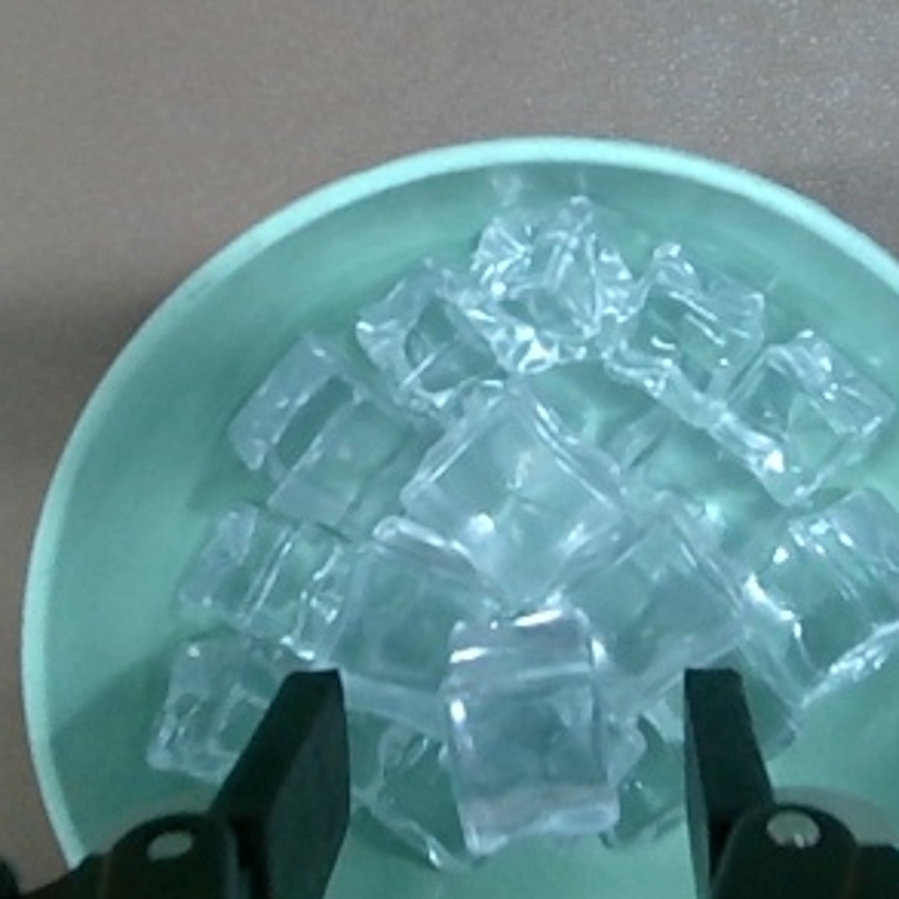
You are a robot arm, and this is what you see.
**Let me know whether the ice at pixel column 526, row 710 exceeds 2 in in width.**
no

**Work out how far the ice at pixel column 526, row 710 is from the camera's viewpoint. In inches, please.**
Looks like 6.6 in.

